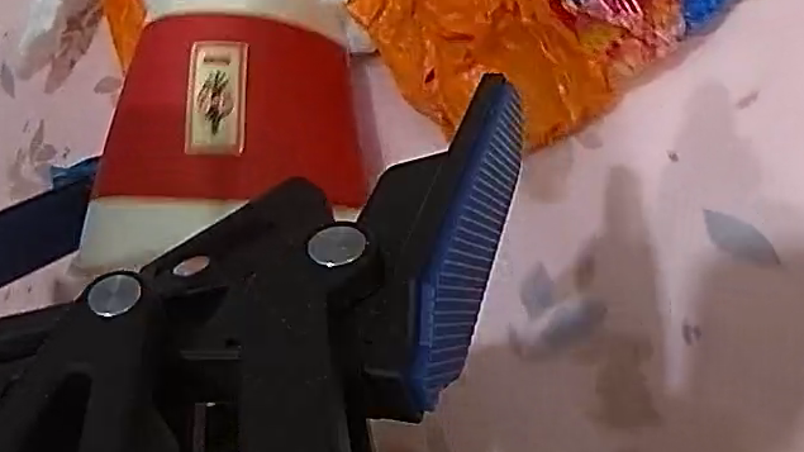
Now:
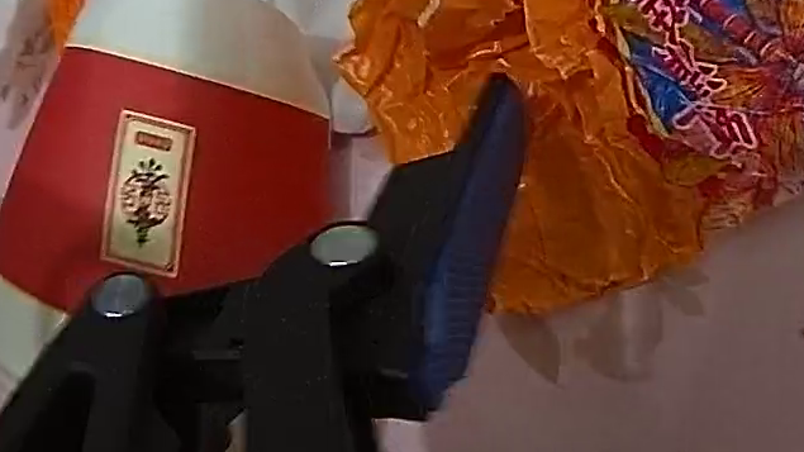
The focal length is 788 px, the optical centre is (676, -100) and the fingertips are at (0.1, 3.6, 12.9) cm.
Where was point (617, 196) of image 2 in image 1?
[548, 62]
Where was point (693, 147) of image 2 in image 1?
[595, 16]
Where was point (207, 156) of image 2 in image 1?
[257, 67]
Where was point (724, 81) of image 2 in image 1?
out of view
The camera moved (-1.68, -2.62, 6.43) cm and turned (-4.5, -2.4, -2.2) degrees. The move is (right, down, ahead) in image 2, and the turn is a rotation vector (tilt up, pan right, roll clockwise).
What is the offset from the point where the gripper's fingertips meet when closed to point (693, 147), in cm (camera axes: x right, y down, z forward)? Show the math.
In image 1: (595, 16)
Lens distortion: small
With the camera's turn undone = (595, 16) rotated by (4.5, 2.4, 2.2) degrees = (626, -49)
Shift in y = -49 − 147 = -196 px
Pixels from centre = -49 − (-100) = 51 px
Depth = (focal length × move down − pixels from centre × move ahead) ÷ shift = (788 × (-2.62) − 51 × 6.43) ÷ (-196) = (-2064.56 − 327.93) ÷ (-196) = -2392.49 ÷ (-196) = 12.2 cm
Right of the camera ≈ 0.3 cm
Down from the camera ≈ 4.0 cm
Offset = (right, down, depth) − fingertips = (0.3, 4.0, 12.2) − (0.1, 3.6, 12.9) = (0.2, 0.4, -0.7) cm
If I closed now, would that point be between the fingertips? yes
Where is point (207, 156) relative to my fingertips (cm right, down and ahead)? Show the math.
In image 1: (257, 67)
Lens distortion: too large to triangulate
Depth ≈ 11.3 cm
Right of the camera ≈ -8.1 cm
Down from the camera ≈ 4.4 cm
Offset = (right, down, depth) − fingertips = (-8.1, 4.4, 11.3) − (0.1, 3.6, 12.9) = (-8.2, 0.8, -1.6) cm
If I closed now, would that point be between the fingertips? no
